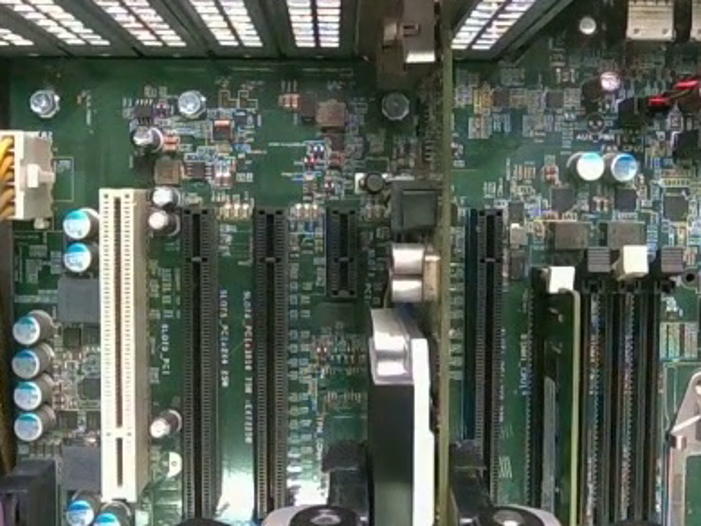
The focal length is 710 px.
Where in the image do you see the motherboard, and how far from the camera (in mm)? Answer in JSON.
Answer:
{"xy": [325, 150], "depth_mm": 207}

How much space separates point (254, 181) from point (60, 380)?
82 millimetres

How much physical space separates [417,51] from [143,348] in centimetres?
11.7

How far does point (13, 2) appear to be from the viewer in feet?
0.494

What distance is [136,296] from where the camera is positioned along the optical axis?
0.652 feet

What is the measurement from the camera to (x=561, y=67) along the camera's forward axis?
0.206 m

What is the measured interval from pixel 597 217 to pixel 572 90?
3.8cm

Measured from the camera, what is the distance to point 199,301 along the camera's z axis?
206 millimetres

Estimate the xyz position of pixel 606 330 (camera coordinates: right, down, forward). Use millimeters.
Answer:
(75, 20, 208)

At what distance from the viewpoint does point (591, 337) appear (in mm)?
210

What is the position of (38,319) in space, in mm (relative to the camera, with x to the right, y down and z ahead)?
(-89, 16, 203)

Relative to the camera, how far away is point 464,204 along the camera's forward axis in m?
0.208

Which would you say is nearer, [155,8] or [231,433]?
[155,8]

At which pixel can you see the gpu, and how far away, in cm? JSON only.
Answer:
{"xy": [399, 476], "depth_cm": 13.6}

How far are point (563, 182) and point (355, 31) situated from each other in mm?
79

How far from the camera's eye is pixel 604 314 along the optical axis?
0.208 m

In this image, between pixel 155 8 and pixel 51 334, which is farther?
pixel 51 334

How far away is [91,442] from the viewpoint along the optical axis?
0.211m
